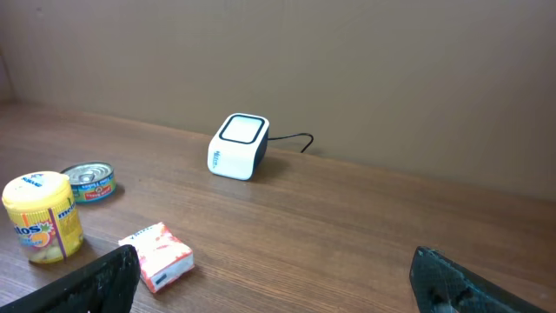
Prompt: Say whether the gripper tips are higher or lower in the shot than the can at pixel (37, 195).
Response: Lower

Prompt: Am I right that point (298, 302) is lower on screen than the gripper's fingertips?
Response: Yes

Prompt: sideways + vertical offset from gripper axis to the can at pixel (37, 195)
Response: Left by 9.8in, down by 3.4in

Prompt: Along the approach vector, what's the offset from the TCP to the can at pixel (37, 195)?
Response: 6.8in

